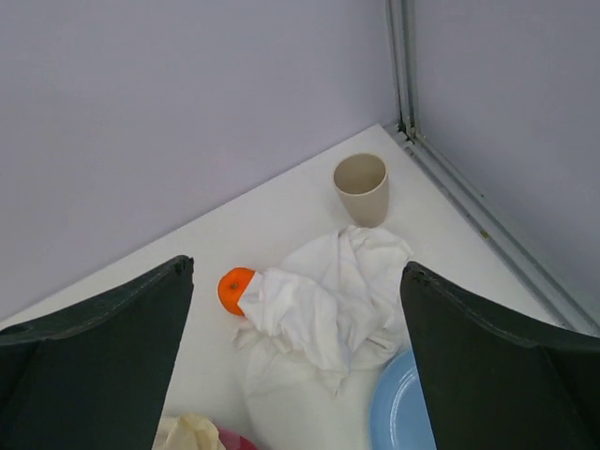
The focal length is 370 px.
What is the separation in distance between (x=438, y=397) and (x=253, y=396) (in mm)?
435

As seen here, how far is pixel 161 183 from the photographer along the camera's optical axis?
2.020 ft

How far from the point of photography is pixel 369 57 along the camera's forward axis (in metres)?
0.59

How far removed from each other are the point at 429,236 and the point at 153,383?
1.611ft

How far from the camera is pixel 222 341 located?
1.800ft

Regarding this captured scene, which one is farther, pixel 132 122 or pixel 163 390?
pixel 132 122

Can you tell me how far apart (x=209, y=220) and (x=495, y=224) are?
483mm

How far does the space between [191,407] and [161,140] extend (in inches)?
15.42

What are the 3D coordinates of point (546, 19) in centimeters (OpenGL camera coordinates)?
(22.7, 19.1, -33.7)

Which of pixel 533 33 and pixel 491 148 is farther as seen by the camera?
pixel 491 148

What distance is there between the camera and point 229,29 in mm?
479

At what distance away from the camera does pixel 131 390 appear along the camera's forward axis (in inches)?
3.88

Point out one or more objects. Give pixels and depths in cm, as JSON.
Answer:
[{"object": "orange", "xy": [235, 288], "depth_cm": 53.5}, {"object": "white cloth", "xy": [329, 300], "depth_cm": 44.3}, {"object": "blue plate", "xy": [403, 417], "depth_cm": 41.8}]

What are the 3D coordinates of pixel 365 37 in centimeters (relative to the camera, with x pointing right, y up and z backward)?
(9.7, 28.7, -55.8)

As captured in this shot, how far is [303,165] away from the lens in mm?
696

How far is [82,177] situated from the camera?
55.5 centimetres

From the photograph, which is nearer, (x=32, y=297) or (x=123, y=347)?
(x=123, y=347)

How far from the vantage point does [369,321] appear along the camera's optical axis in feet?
1.61
